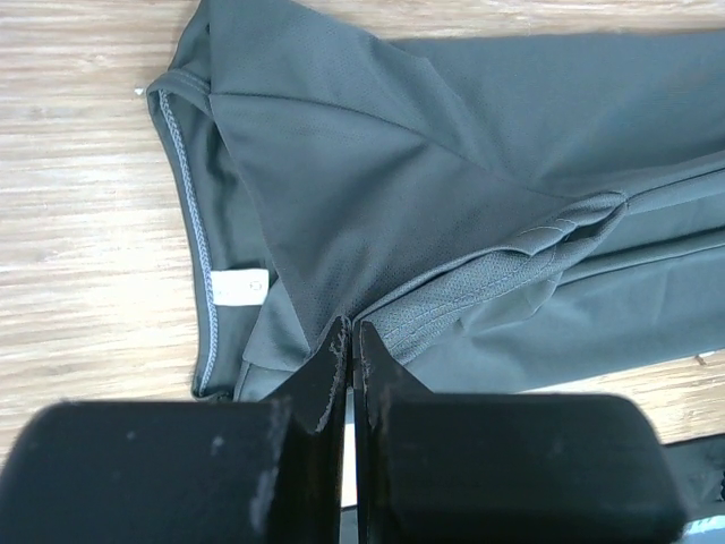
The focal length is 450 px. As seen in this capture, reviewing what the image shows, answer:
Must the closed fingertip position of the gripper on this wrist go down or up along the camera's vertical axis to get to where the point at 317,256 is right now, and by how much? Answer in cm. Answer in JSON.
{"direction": "up", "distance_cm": 2.7}

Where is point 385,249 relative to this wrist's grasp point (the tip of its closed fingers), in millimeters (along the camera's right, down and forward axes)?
(14, -30, 70)

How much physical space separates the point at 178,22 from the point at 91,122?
0.207ft

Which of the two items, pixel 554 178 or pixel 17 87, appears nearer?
pixel 17 87

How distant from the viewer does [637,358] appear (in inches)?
13.03

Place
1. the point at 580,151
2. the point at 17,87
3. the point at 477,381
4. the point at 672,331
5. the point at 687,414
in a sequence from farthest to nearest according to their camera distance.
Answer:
the point at 687,414 → the point at 672,331 → the point at 477,381 → the point at 580,151 → the point at 17,87

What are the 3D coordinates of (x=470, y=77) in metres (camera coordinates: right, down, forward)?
(0.057, -0.104, 0.234)

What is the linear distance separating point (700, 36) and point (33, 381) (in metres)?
0.430

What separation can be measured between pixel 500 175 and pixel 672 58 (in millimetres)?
119

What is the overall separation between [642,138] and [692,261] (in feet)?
0.349

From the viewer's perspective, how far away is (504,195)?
25.3 cm

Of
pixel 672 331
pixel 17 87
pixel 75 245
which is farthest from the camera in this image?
pixel 672 331

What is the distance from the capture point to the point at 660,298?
12.62 inches

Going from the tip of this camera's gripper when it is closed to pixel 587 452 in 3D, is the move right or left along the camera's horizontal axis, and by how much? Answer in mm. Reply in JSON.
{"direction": "right", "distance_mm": 19}

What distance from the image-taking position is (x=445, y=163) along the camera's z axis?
24.3cm

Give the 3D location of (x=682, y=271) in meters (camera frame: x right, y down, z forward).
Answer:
(0.228, -0.002, 0.315)

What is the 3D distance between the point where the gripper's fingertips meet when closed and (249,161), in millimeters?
115

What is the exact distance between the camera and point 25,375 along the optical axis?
0.824 feet

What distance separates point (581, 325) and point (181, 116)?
284 mm

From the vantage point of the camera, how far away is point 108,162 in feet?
0.713

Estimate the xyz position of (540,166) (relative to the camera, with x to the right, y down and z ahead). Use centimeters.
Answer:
(10.4, -6.3, 25.8)

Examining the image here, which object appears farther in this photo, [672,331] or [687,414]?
[687,414]

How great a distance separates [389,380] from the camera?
93 millimetres

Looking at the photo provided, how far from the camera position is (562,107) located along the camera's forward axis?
0.250m

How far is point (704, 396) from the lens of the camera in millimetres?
376

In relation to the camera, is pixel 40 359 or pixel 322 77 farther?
pixel 40 359

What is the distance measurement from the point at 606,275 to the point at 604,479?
0.307m
